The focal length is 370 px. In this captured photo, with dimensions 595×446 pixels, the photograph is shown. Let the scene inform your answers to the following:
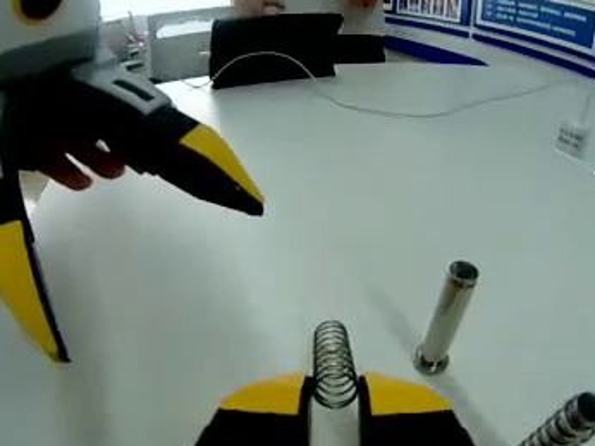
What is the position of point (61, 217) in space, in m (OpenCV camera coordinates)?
(-0.201, -0.001, 0.259)

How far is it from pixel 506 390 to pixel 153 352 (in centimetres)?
16.9

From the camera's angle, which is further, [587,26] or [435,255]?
[587,26]

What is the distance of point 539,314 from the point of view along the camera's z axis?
0.168m

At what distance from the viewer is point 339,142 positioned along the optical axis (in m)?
0.368

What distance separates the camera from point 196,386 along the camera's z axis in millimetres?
147

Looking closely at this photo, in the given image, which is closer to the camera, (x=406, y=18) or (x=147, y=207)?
(x=147, y=207)

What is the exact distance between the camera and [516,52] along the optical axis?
205.6cm

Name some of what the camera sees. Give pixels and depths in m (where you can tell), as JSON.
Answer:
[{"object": "coiled wire spring", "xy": [334, 367]}, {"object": "spring-covered pin", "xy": [558, 431], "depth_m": 0.075}]

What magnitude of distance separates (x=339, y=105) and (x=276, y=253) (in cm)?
31.4

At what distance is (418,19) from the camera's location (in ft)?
9.882

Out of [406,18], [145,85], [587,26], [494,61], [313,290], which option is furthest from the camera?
[406,18]

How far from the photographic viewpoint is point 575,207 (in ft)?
0.840

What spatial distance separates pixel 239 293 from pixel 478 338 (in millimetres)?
129

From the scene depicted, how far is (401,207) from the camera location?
264mm

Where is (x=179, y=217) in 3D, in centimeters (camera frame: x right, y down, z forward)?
(-8.7, -0.3, 25.8)

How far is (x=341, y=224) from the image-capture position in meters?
0.248

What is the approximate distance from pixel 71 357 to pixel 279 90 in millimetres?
492
